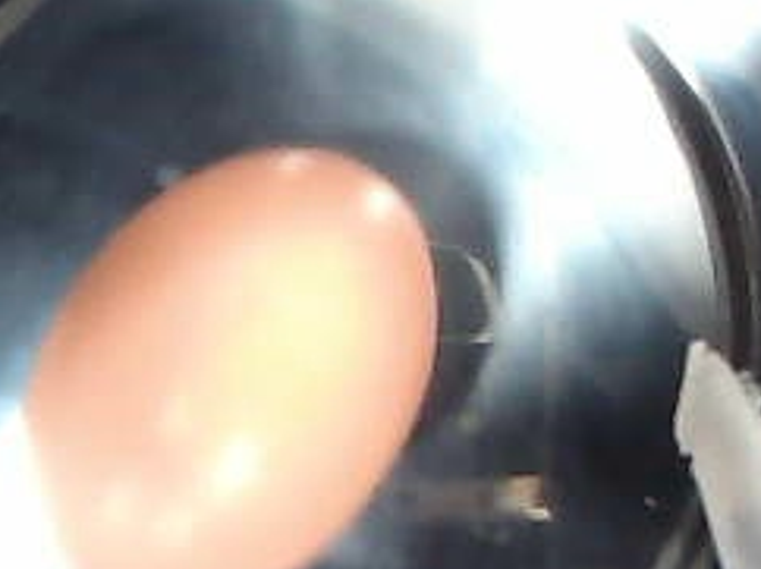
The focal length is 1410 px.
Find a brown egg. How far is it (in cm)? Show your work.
Location: (231, 378)
Opposite edges: (75, 281), (376, 482)
Apparent size = sqrt((376 - 75)^2 + (482 - 281)^2) = 362 px
Actual size ≈ 4.2 cm
Depth = focal length * actual size / apparent size = 1410 * 4.2 / 362 = 16.4 cm
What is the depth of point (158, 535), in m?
0.16
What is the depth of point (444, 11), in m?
0.21
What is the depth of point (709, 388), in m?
0.14
